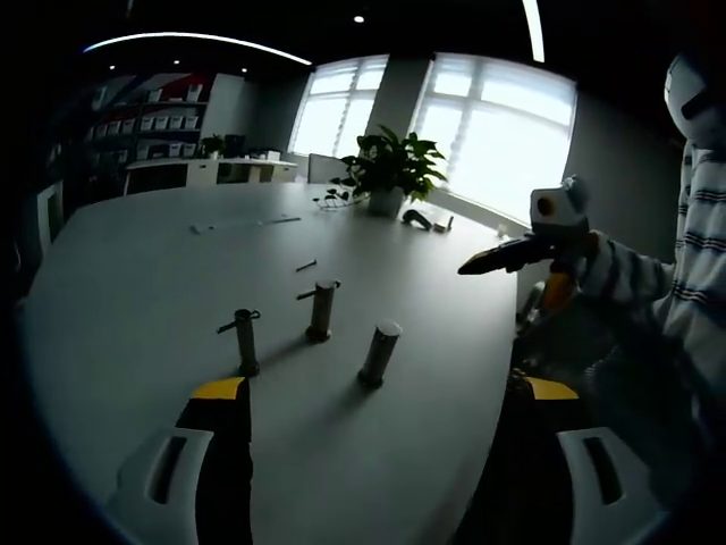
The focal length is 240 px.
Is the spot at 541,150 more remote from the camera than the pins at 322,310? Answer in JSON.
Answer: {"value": true}
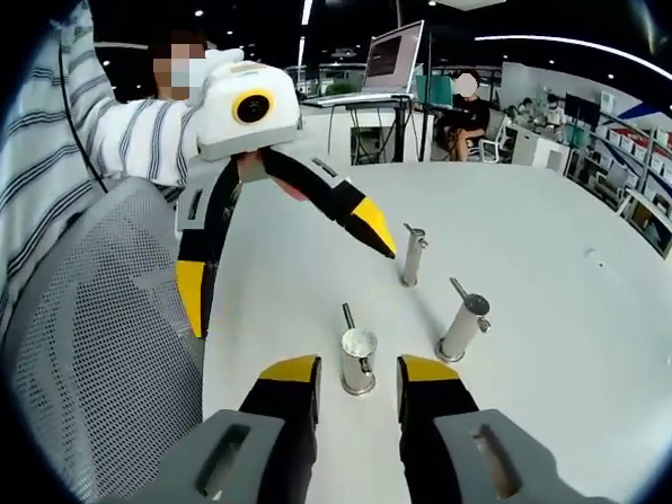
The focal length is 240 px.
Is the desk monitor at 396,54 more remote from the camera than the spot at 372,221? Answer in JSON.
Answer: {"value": true}
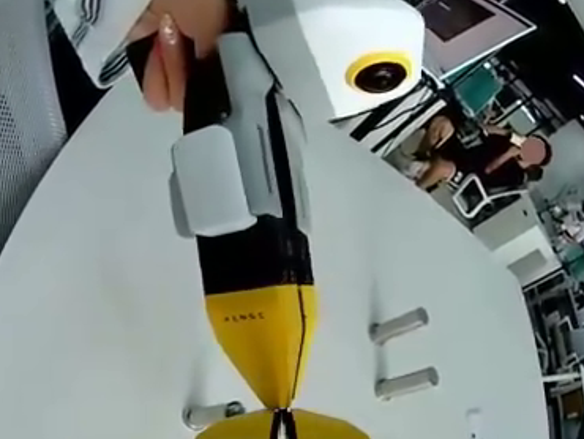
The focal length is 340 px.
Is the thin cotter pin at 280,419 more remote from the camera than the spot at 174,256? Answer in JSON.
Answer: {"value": false}
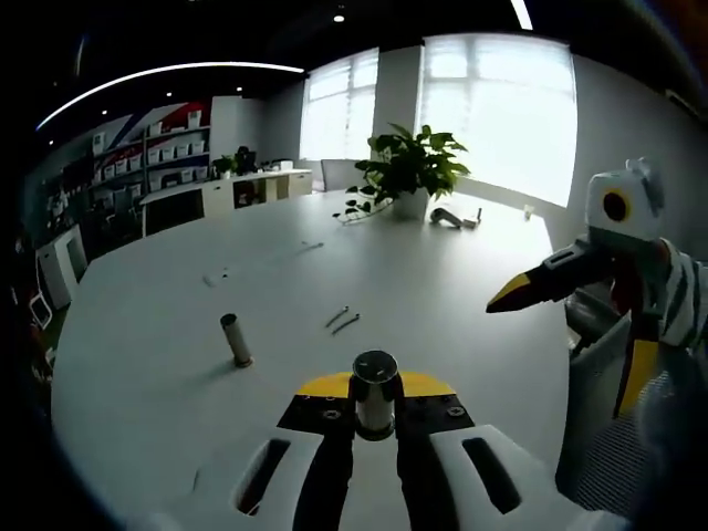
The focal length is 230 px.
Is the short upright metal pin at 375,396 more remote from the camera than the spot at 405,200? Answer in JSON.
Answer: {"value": false}
